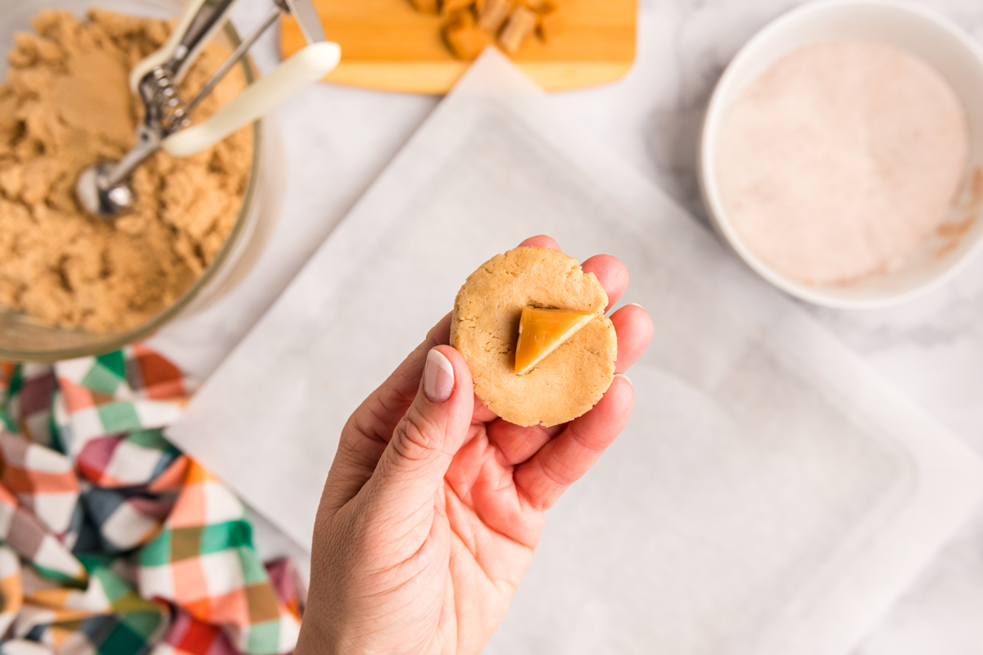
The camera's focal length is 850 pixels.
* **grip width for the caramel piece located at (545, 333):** 1.9cm
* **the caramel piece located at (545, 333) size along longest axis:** 3.4cm
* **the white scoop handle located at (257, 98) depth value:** 36.1cm
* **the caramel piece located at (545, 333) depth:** 32.0cm
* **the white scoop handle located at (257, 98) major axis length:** 8.5cm
